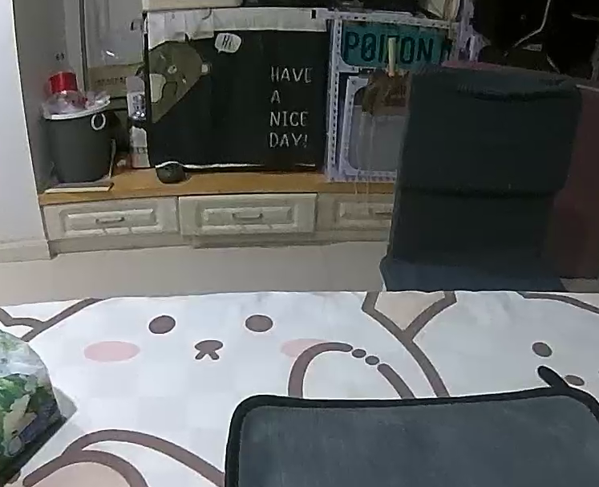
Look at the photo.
Question: What's the camera-distance offset of pixel (353, 245) beyond pixel (211, 398)?
Answer: By about 172cm.

Question: From this vantage point, how far off is pixel (386, 233)?
Answer: That's 217cm.

Question: Which of these two is further from the camera: pixel (3, 430), pixel (370, 5)?
Answer: Pixel (370, 5), I'd say.

Question: Which is nearest the camera out of pixel (383, 304) and pixel (2, 235)?
Answer: Pretty sure it's pixel (383, 304).

Question: How far is pixel (2, 235) located from pixel (353, 245)?
Answer: About 130cm.

